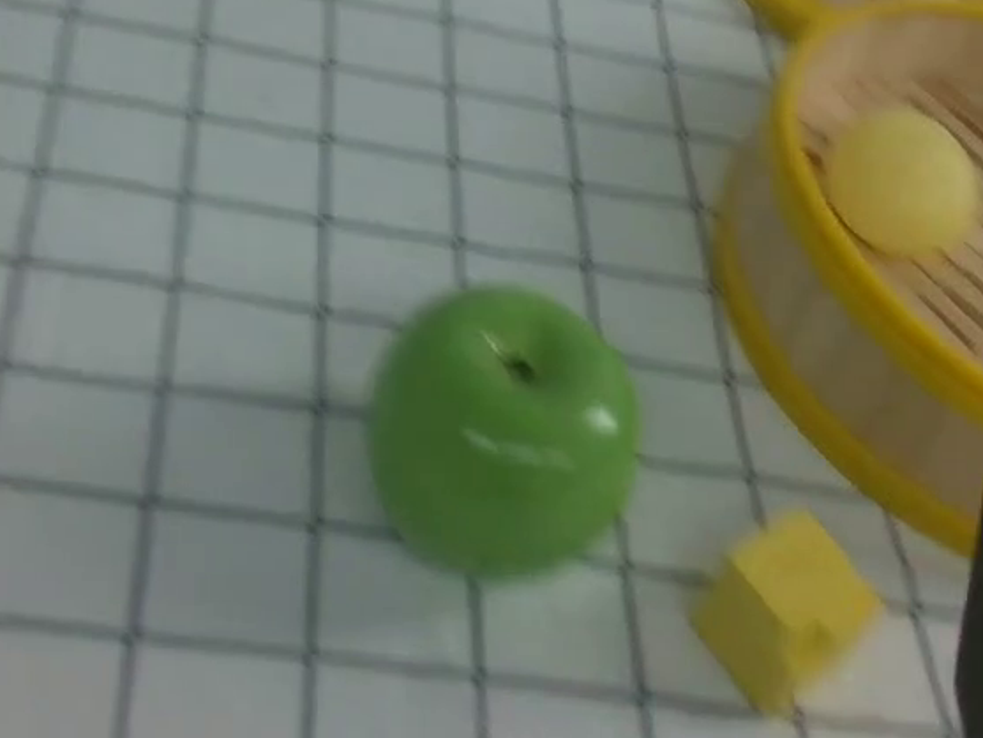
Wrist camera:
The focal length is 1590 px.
Question: Any idea how wide the green apple seen at (502, 429) is?
A) 7 cm B) 14 cm C) 4 cm
Answer: A

Question: In this picture, how far from the camera is the green apple seen at (502, 429)?
A) 43 cm B) 77 cm
Answer: A

